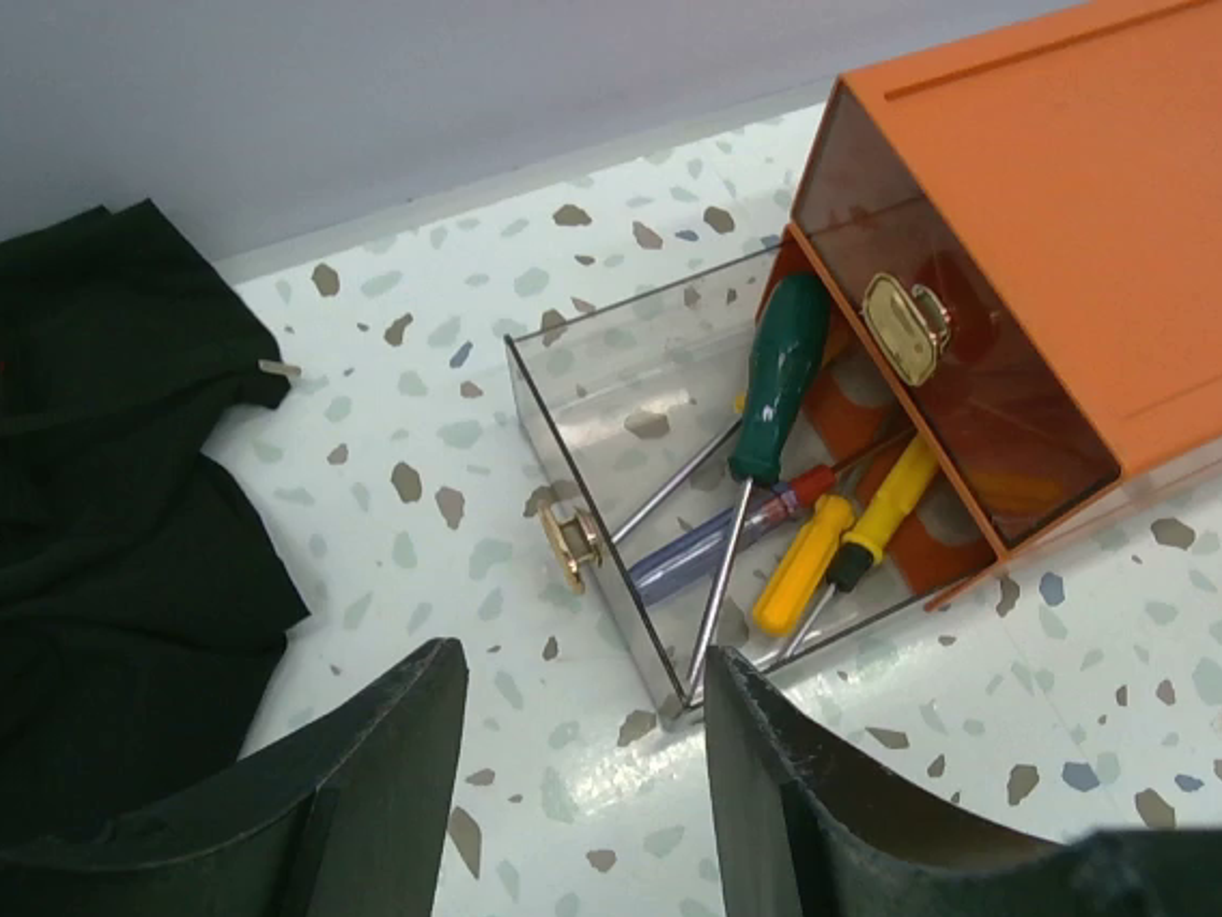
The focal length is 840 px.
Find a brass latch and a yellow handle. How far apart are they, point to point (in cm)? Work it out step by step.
Brass latch: at (908, 321), depth ≈ 27.7 cm
Yellow handle: at (790, 590), depth ≈ 34.1 cm
Offset across the image ≈ 9.8 cm
Depth offset = 34.1 − 27.7 = 6.4 cm
Straight-line distance = √(offset across the image² + depth offset²) = √(9.8² + 6.4²) = 11.7 cm
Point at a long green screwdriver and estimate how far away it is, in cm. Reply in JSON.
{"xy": [794, 328], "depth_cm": 35.7}
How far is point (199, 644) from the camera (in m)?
0.31
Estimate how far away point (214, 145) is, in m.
0.38
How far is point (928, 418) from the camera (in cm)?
30.9
